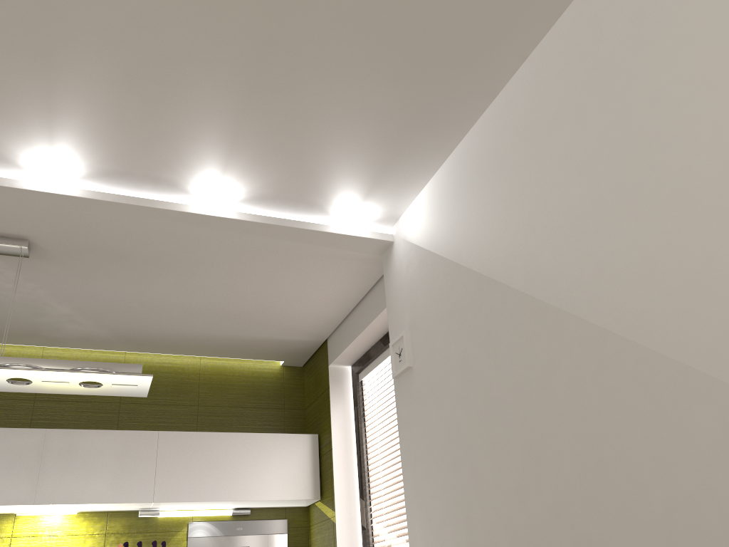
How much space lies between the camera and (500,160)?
7.92ft

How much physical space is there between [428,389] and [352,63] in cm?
138

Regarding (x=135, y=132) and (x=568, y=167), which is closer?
(x=568, y=167)

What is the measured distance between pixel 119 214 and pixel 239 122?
79 centimetres

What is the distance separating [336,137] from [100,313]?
204cm

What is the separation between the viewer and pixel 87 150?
2.61 metres

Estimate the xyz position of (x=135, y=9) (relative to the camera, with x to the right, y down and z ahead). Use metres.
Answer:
(-0.73, -0.84, 2.02)

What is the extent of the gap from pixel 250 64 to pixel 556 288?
4.31ft

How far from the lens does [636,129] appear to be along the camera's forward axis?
1.77 m

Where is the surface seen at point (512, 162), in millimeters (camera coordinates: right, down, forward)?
(548, -409, 2332)

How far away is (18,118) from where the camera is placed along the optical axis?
2.41 m

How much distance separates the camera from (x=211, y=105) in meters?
2.42

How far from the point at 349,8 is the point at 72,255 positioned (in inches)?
77.2

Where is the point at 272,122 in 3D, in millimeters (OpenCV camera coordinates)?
(-370, -604, 2534)

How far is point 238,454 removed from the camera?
411 cm

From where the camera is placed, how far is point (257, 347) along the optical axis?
4.48 m

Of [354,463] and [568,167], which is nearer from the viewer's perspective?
[568,167]

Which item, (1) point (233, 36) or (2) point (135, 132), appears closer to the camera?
(1) point (233, 36)

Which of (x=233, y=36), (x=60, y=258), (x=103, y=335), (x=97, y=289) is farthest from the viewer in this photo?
(x=103, y=335)

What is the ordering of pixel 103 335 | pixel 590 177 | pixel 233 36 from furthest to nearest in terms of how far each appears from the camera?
pixel 103 335
pixel 233 36
pixel 590 177

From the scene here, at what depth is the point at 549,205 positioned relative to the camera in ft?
6.89

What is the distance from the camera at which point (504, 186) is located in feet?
7.77

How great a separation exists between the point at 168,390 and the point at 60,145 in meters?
2.33
